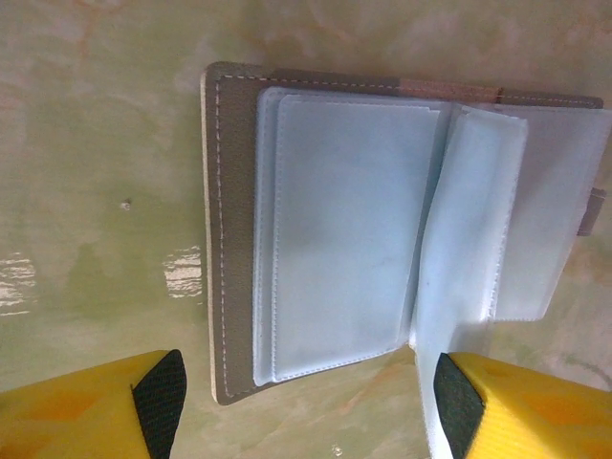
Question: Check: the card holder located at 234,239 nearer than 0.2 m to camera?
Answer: Yes

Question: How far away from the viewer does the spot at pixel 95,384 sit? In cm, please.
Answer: 7.1

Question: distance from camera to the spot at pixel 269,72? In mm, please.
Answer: 98

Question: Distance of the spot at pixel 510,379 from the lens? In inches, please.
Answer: 2.9

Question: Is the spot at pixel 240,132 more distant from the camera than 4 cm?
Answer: Yes

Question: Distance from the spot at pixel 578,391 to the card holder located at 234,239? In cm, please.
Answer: 8.4

